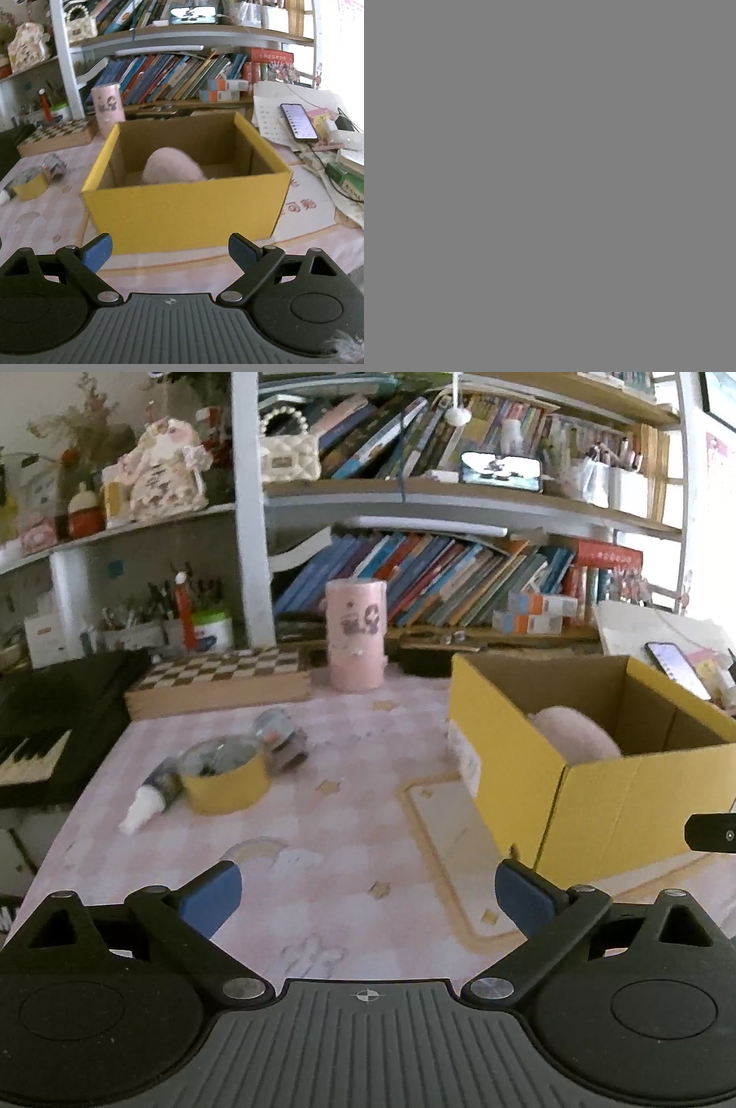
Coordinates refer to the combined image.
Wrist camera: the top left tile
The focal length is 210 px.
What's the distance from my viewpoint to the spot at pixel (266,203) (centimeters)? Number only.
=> 24.2
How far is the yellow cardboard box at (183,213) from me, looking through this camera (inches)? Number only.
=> 9.3
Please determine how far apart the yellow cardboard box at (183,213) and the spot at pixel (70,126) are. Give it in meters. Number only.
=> 0.589
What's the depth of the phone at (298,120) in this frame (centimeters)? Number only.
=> 51.4
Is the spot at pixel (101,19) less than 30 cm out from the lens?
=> nope
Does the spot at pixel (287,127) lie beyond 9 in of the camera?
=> yep
